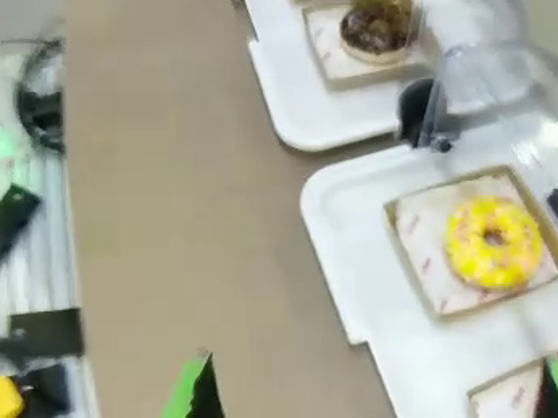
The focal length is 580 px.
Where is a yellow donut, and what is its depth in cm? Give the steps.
Position in the image: (495, 244)
Opposite edges: (445, 243), (542, 243)
Span in pixels = 542 - 445 = 97 px
Actual span ≈ 9.3 cm
Depth = focal length × actual span / span in pixels = 580 × 9.3 / 97 = 55.6 cm
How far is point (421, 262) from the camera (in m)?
0.551
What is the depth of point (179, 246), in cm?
56.8
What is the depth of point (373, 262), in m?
0.552
